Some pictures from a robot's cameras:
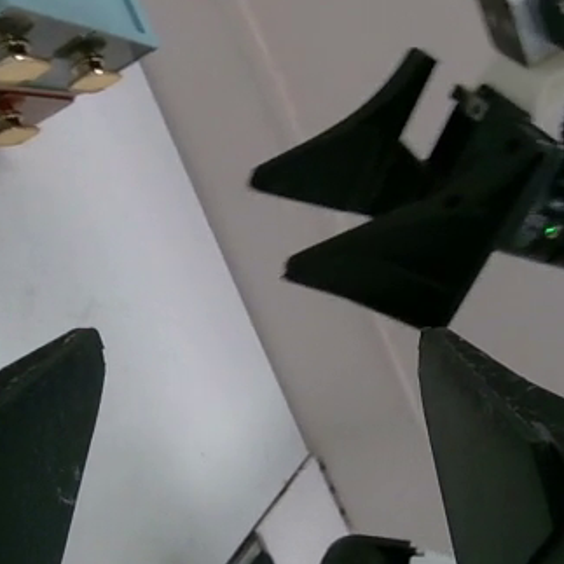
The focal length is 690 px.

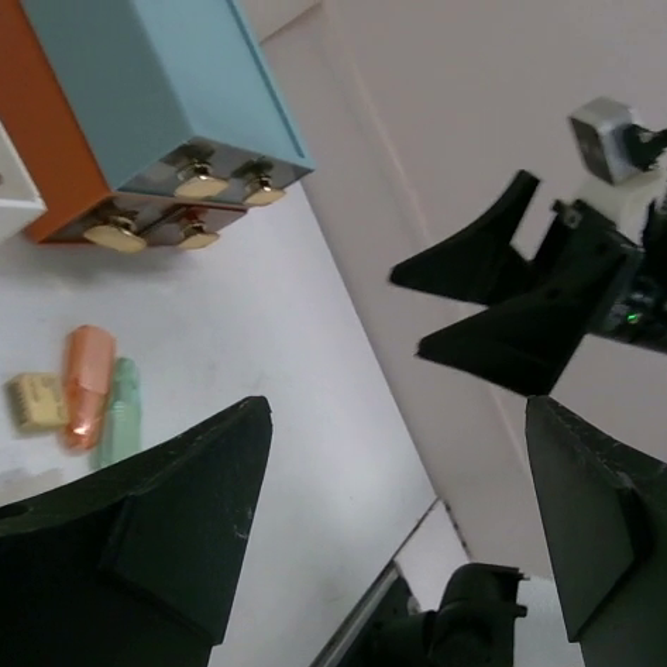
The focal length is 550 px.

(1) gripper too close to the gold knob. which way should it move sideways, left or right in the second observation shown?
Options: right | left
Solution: right
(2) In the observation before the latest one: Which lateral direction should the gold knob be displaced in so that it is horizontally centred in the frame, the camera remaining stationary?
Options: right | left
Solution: right
